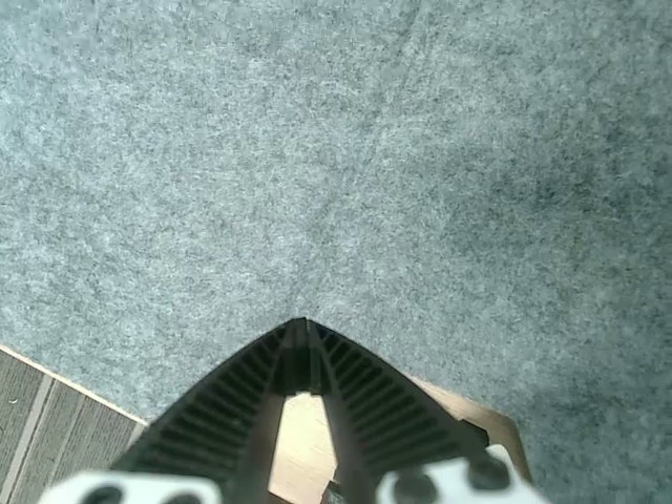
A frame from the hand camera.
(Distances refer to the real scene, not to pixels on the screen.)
The point at (268, 84) to the point at (630, 164), how far? 6.6 inches
How long would a straight line from the point at (260, 172) to the point at (266, 251) be? 1.5 inches
Tell me the distance between the point at (227, 335) and the point at (161, 109). 4.7 inches
From this vantage point, how far off is the point at (266, 251)? 9.4 inches
In this image, which is closer: the point at (630, 164) or the point at (112, 216)? the point at (630, 164)
What's the depth of the point at (161, 109) in this frame? 9.2 inches
What's the z-distance of the point at (227, 335) from the camera? 9.7 inches
